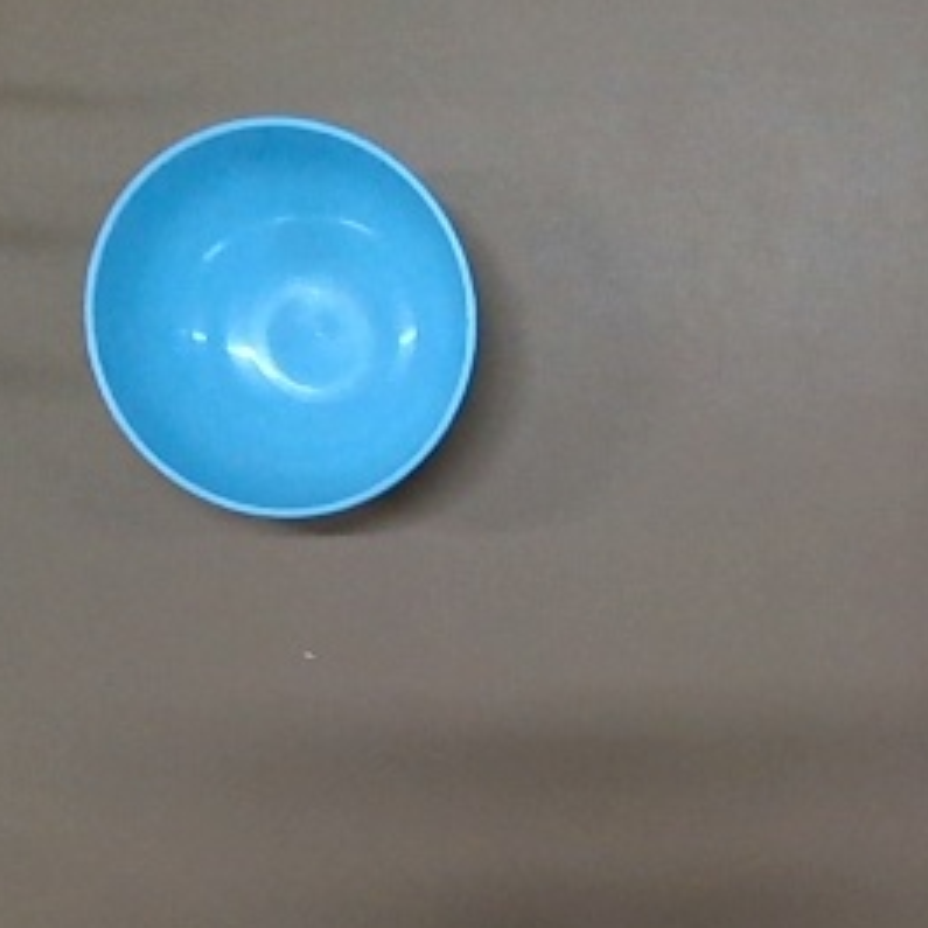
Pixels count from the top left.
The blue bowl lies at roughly 50cm from the camera.
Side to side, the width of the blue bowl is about 13cm.
